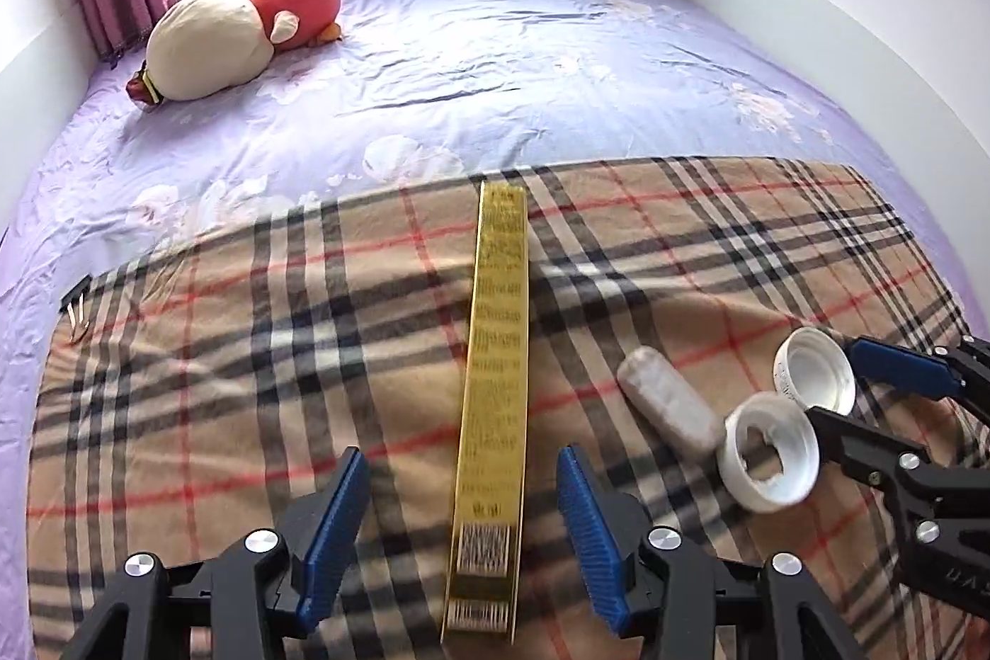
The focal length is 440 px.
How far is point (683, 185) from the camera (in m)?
0.195
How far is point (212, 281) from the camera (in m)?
0.164
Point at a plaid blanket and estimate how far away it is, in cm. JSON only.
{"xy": [253, 376], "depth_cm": 14.2}
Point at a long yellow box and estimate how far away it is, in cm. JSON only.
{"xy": [493, 404], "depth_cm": 12.0}
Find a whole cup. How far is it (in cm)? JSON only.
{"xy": [815, 370], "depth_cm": 13.0}
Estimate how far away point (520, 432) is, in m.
0.116
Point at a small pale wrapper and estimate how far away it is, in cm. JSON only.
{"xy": [666, 399], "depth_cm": 12.8}
